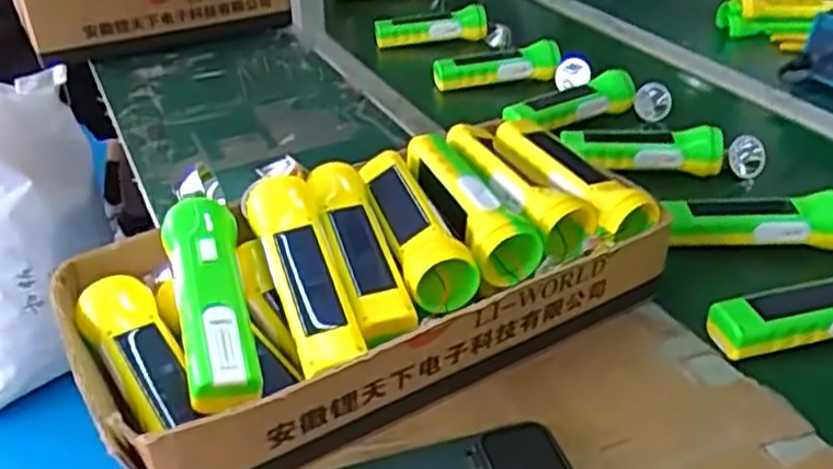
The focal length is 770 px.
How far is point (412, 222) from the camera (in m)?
0.57
